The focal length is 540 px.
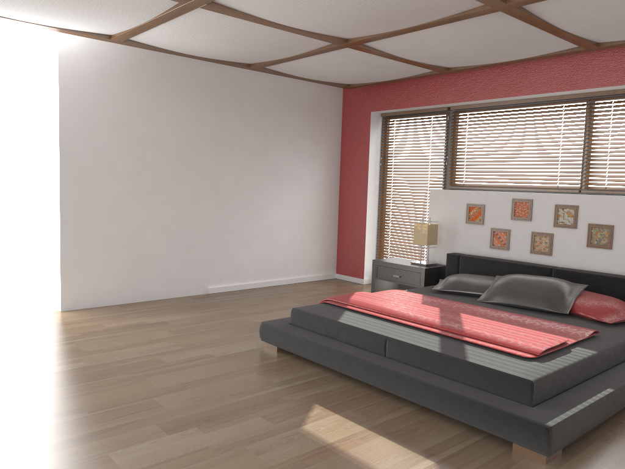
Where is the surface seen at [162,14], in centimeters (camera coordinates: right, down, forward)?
(-106, -155, 381)

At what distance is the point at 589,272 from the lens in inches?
174

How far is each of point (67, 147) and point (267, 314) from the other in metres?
2.31

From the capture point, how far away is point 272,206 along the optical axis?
6.30 meters

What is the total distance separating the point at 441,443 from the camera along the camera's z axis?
2589mm

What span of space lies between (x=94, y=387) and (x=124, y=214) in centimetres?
236

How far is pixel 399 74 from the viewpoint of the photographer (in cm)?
549

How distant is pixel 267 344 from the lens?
3971 millimetres

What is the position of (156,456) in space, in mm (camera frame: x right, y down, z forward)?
(-684, 973, 2373)

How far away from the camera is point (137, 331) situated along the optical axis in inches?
170

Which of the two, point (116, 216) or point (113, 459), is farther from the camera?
point (116, 216)

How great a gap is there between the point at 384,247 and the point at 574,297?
288 centimetres

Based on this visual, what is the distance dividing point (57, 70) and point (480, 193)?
404cm

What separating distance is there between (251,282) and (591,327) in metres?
3.62

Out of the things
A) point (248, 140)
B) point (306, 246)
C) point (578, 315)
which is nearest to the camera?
point (578, 315)

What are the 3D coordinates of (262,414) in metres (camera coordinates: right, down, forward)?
(-0.26, 0.94, 2.84)

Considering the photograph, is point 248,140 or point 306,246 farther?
point 306,246

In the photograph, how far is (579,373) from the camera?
292 cm

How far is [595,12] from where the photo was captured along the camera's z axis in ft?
11.1

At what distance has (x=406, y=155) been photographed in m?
6.37

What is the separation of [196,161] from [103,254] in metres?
1.32

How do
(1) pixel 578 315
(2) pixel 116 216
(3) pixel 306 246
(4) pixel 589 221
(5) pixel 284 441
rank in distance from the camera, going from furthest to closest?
(3) pixel 306 246 → (2) pixel 116 216 → (4) pixel 589 221 → (1) pixel 578 315 → (5) pixel 284 441

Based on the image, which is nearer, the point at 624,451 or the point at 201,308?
the point at 624,451
